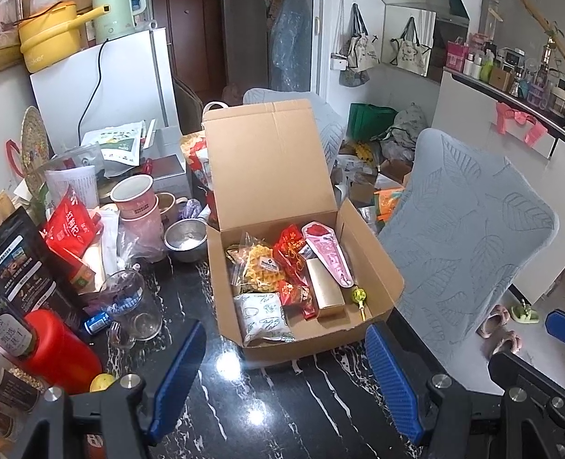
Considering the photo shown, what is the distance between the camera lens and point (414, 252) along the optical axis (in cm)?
72.3

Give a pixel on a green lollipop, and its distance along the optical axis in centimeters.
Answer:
(359, 294), 47.5 centimeters

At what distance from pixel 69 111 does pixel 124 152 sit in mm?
390

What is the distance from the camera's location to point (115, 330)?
43.7cm

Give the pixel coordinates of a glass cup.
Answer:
(135,305)

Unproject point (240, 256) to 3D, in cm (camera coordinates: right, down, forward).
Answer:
(-7.5, 4.8, 49.8)

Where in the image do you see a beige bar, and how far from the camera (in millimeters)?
[324,289], 456 millimeters

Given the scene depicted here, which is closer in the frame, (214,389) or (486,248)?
(214,389)

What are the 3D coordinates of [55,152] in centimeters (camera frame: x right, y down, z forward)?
(-82.3, -29.7, 77.0)

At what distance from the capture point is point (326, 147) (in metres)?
0.670

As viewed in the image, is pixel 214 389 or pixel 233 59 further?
pixel 233 59

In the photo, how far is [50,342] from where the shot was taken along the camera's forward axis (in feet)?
0.878

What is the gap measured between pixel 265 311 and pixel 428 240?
50.2 cm

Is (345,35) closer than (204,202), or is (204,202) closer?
(204,202)

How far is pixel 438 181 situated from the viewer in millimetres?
661

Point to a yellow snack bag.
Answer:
(259, 266)

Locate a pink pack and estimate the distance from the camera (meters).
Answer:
(328, 249), 0.505 meters

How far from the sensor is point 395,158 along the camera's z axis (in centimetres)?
189.1

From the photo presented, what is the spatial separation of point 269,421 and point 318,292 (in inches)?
8.63

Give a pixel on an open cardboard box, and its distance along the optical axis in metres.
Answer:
(376, 273), 0.437 metres

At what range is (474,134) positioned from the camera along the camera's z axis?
1.265 metres

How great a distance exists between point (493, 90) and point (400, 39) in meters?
1.131

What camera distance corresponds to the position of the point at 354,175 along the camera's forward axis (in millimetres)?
1764
